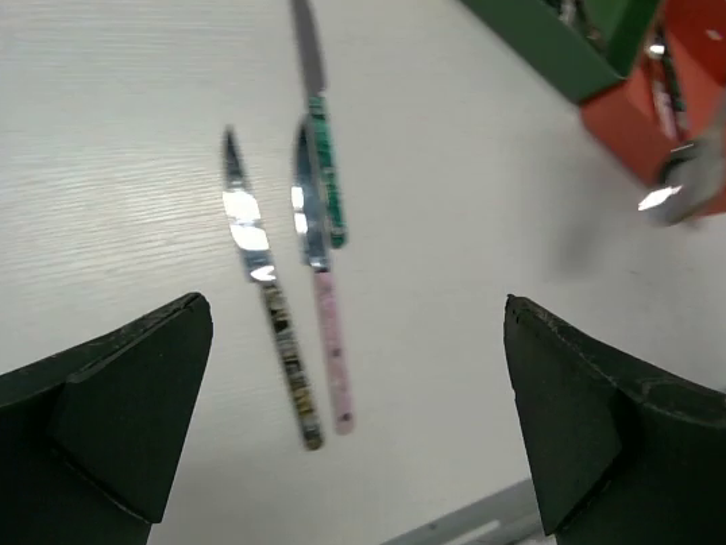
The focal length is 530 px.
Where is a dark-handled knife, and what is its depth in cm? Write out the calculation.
Pixel: (242, 208)
Edges: (224, 149), (312, 449)
Size in the image = √((312 − 224)² + (449 − 149)²) = 313 px
True size ≈ 21.8 cm
Distance = focal length × true size ÷ size in the image = 530 × 21.8 ÷ 313 = 36.9 cm
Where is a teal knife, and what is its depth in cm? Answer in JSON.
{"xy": [301, 12], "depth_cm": 41.4}
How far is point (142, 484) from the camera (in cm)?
10.8
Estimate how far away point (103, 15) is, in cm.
35.4
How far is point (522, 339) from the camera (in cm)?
12.9
